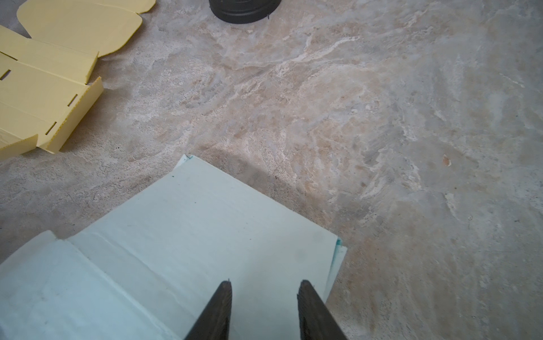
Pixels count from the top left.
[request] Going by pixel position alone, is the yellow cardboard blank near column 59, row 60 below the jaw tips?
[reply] No
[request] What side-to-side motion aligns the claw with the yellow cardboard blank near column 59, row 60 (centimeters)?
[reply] Left: 30.1cm
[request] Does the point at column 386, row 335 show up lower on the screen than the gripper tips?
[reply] Yes
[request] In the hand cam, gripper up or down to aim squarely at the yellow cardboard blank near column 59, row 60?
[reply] Up
